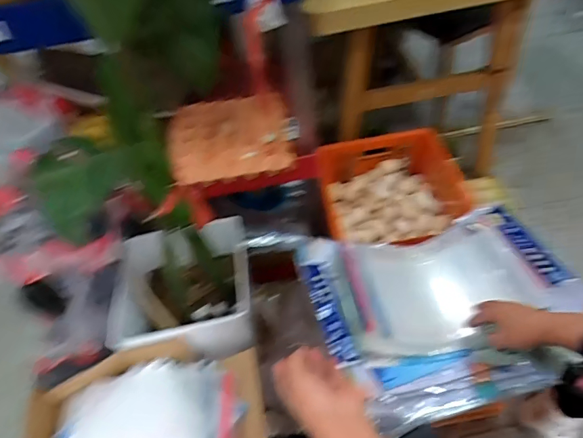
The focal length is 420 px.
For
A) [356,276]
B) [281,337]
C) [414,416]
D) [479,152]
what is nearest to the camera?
[414,416]

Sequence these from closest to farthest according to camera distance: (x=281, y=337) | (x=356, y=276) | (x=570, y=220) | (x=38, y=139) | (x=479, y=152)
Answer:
1. (x=356, y=276)
2. (x=38, y=139)
3. (x=281, y=337)
4. (x=570, y=220)
5. (x=479, y=152)

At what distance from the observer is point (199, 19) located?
69.3 centimetres

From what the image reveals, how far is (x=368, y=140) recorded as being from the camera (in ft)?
3.536

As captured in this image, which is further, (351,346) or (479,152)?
(479,152)

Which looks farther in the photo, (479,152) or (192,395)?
(479,152)

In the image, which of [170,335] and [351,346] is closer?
[351,346]

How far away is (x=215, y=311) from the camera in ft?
3.087

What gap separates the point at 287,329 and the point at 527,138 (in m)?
1.022

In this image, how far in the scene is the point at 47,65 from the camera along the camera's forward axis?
939 mm

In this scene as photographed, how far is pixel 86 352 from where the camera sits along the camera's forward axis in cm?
84.3

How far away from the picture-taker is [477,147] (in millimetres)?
1369

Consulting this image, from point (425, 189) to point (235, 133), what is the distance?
50.4 cm

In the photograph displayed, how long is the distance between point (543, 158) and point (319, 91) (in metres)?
0.787

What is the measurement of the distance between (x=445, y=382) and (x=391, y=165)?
630mm

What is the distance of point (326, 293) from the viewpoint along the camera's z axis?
2.371ft

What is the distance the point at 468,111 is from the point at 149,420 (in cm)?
135.0

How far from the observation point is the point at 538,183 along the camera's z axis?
1.282 m

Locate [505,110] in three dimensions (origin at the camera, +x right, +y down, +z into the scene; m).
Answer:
(0.754, -0.380, 1.443)

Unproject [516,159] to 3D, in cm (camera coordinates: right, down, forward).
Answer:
(73.8, -19.4, 134.3)

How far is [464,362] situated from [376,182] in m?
0.567

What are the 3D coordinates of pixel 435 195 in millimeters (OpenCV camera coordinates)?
(369, -60, 1059)

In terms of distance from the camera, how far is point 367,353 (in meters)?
0.640
